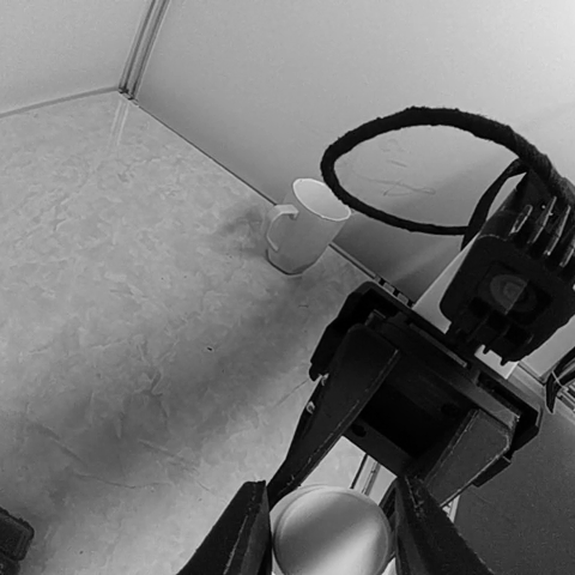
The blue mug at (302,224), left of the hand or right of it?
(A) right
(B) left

(B) left

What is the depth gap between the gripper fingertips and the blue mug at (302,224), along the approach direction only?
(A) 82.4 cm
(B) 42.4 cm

(B) 42.4 cm

